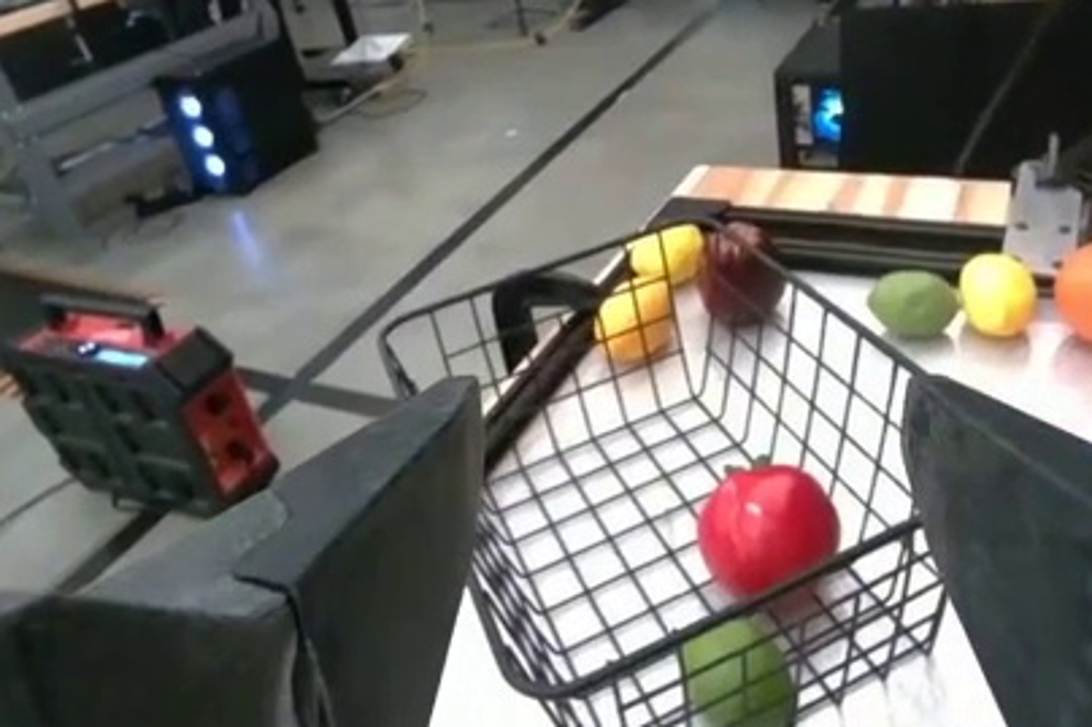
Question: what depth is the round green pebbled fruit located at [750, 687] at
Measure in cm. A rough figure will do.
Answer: Roughly 36 centimeters

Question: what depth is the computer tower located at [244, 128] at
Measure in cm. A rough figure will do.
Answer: Roughly 341 centimeters

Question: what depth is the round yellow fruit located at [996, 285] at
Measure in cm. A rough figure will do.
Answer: Roughly 59 centimeters

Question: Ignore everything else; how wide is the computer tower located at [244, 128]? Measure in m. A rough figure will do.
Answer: Roughly 0.49 meters

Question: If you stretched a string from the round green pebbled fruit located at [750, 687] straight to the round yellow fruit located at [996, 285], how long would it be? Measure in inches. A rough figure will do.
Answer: Roughly 14 inches

